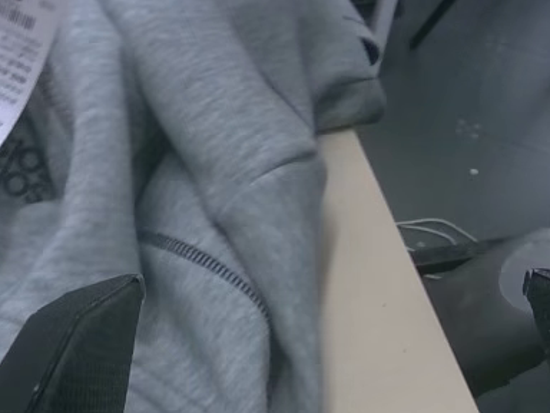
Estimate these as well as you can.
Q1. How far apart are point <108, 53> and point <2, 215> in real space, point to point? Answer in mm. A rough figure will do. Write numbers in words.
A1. seventy-one millimetres

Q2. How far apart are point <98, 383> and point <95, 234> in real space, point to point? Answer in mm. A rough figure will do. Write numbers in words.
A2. one hundred two millimetres

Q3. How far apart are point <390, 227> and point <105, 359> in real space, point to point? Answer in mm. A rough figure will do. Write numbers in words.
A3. one hundred ninety-five millimetres

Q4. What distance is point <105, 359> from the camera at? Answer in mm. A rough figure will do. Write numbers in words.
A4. eighty millimetres

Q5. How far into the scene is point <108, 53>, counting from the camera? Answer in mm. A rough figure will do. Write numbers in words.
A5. two hundred twelve millimetres

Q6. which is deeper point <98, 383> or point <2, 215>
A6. point <2, 215>

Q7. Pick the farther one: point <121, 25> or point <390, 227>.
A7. point <390, 227>

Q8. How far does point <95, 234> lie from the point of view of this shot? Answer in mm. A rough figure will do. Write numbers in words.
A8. one hundred seventy-three millimetres

